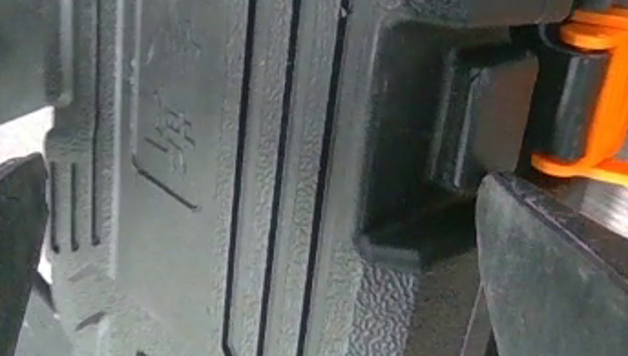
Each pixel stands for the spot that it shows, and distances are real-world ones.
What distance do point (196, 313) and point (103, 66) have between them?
6.6 centimetres

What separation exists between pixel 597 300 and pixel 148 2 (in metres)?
0.12

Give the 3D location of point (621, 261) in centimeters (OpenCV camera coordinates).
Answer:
(3.7, 1.0, 10.0)

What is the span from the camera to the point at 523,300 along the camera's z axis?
4.89 inches

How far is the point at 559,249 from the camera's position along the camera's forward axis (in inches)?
4.28

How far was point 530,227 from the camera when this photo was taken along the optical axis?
12.0 centimetres

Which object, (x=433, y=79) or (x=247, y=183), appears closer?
(x=433, y=79)

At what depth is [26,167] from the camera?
139 mm

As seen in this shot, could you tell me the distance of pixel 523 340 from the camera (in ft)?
0.41

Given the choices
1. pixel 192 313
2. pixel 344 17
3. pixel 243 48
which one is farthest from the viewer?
pixel 192 313

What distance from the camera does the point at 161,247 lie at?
199 millimetres

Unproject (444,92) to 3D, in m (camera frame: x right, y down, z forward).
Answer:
(0.022, -0.015, 0.138)

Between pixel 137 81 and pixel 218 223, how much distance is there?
42 millimetres

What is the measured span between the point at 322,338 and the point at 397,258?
27 millimetres

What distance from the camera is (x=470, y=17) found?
12.2 cm

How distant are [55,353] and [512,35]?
0.34 meters

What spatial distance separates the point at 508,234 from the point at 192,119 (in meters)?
0.08

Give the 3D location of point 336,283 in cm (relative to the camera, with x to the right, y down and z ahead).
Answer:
(0.4, 2.0, 15.3)

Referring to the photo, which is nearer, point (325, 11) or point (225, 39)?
point (325, 11)

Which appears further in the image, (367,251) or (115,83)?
(115,83)

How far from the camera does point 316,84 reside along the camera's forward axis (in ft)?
0.47

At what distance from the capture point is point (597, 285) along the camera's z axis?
9.7cm

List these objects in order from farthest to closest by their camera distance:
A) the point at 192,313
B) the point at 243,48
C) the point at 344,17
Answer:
1. the point at 192,313
2. the point at 243,48
3. the point at 344,17
